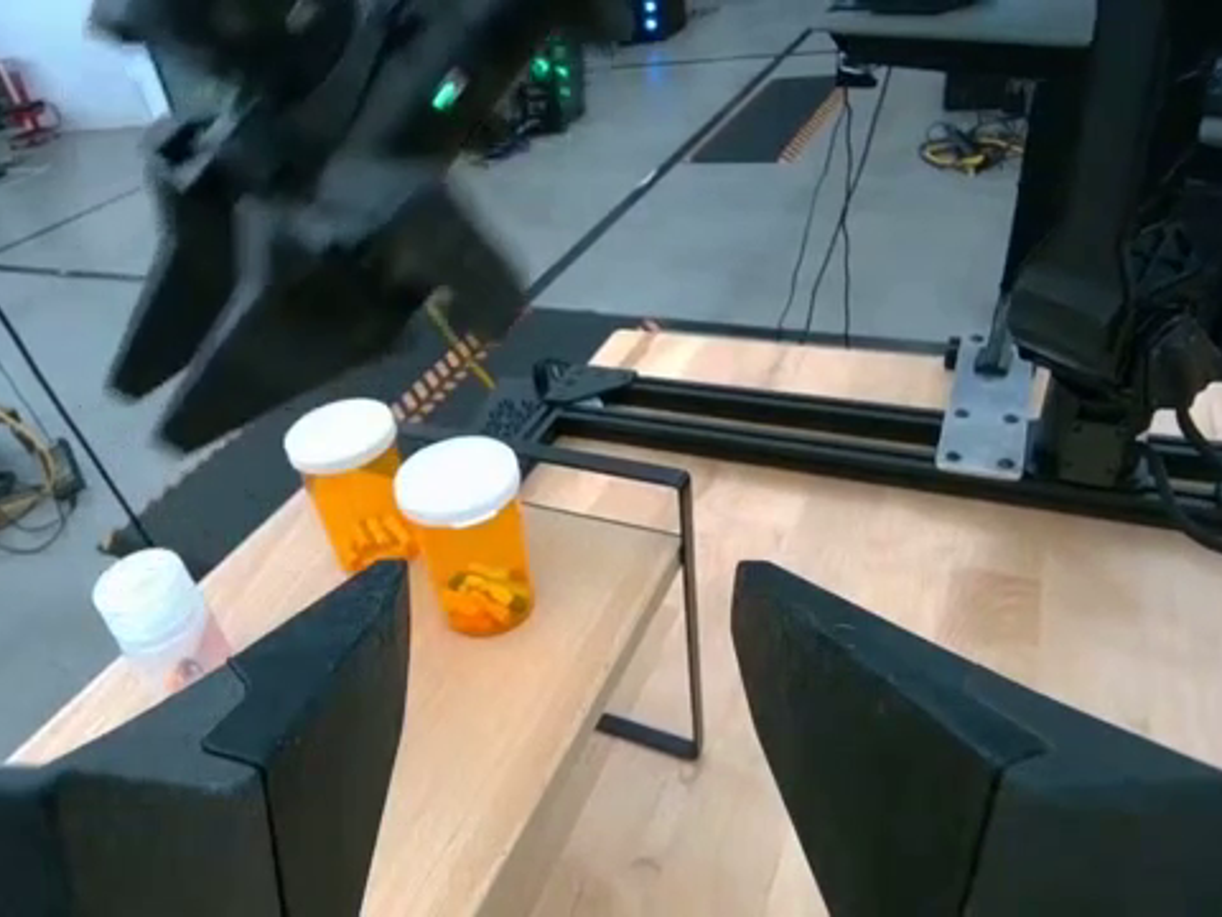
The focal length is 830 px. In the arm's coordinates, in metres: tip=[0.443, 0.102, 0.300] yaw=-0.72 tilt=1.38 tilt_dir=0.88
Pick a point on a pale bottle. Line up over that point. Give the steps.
Pale bottle: at (151, 612)
Where the gripper would land: below the image
Error right in the image ≈ -0.145 m
Error up in the image ≈ 0.132 m
Image right, in the arm's axes = (cos(yaw), sin(yaw)) = (cos(-0.72), sin(-0.72)) = (0.752, -0.659)
Image up, in the arm's axes = (-sin(yaw), cos(yaw)) = (0.659, 0.752)
Move = error right × image right + error up × image up = -0.145 × (0.752, -0.659) + 0.132 × (0.659, 0.752) = (-0.022, 0.195) m
Goal = tip + move = (0.443, 0.102) + (-0.022, 0.195) = (0.421, 0.297) m
Length of the move = √((-0.022)² + 0.195²) = 0.196 m
Lined up before moving (within 0.02 m)? 0.196 ≥ 0.02, so no
